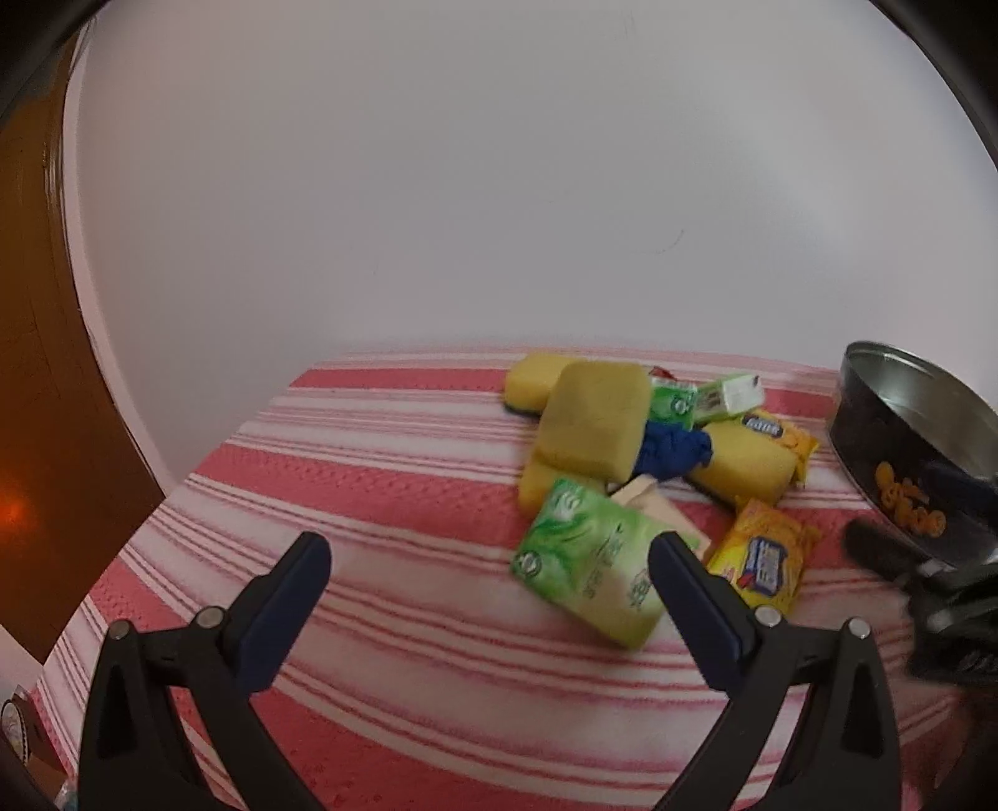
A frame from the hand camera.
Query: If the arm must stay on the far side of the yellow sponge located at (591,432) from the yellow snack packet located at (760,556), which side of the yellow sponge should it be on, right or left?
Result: left
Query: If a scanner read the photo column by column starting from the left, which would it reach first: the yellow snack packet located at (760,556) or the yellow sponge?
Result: the yellow sponge
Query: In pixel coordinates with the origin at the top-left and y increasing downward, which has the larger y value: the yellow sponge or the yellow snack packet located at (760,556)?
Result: the yellow snack packet
